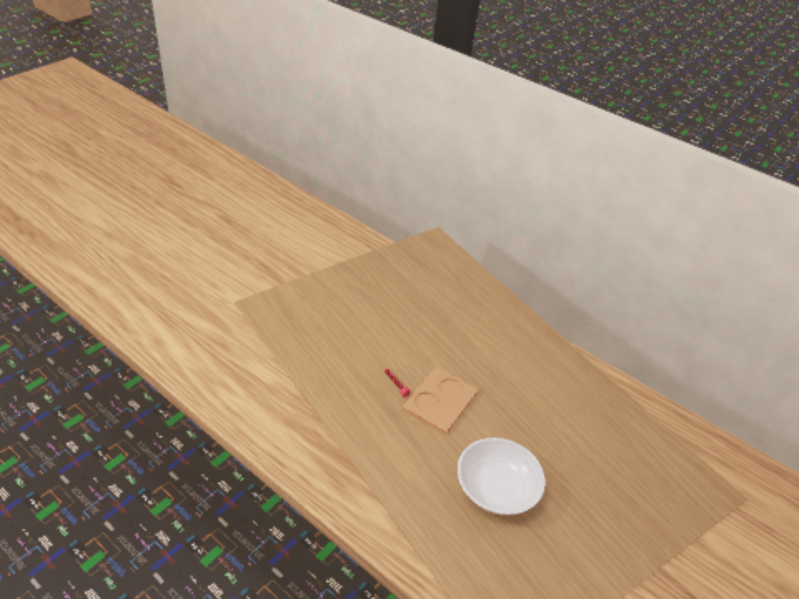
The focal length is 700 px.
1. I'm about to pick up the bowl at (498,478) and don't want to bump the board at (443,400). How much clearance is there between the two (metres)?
0.048 metres
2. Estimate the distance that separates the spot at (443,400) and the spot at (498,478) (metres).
0.141 metres
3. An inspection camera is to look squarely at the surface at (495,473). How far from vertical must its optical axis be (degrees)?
1°
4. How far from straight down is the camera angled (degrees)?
47°
